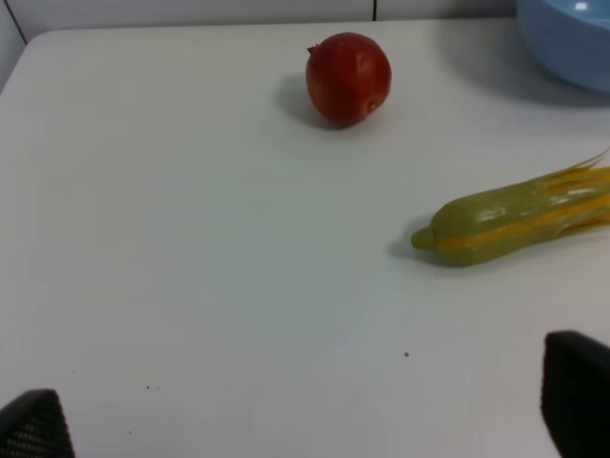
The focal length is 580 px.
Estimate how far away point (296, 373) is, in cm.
34.0
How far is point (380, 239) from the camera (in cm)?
40.5
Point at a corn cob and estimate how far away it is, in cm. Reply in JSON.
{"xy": [479, 228], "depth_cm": 35.6}
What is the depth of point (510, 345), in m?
0.349
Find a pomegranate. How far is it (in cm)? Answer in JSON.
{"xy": [348, 66], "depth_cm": 43.1}
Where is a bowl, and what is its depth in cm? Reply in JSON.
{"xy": [566, 32], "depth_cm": 46.4}
